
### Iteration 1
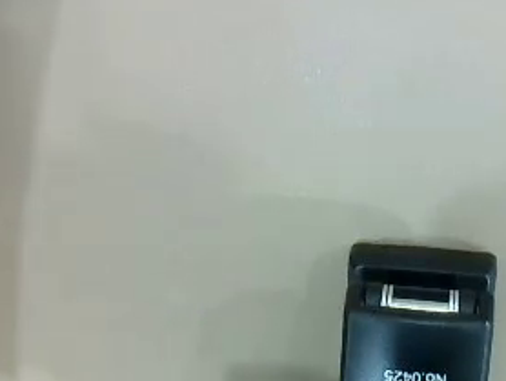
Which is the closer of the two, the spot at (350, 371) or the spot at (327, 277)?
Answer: The nearer one is the spot at (350, 371).
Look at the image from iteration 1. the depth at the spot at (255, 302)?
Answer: Approximately 6.1 in.
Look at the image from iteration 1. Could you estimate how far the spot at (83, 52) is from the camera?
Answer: Close to 5.9 in.

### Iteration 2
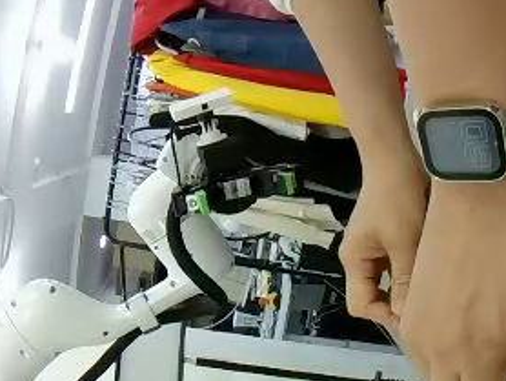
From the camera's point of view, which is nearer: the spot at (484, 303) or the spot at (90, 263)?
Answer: The spot at (484, 303) is closest.
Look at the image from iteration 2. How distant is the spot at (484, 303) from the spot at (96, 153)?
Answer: Best guess: 246.1 in.
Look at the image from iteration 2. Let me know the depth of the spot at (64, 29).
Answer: The camera is 183.0 in from the spot at (64, 29).
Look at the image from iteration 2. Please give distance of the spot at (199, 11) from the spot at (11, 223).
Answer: That's roughly 109.6 in.
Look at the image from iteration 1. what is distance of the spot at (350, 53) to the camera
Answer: Roughly 5.2 in from the viewpoint.
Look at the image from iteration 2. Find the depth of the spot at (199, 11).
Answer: 78.9 in from the camera.
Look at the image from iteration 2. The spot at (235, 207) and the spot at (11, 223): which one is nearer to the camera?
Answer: I'd say the spot at (235, 207).
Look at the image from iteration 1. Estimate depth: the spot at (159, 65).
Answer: Maybe 5.7 in.
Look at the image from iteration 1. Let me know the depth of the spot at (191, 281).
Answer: The camera is 6.2 in from the spot at (191, 281).
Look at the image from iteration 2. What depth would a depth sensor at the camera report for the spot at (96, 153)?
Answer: Looks like 249.3 in.
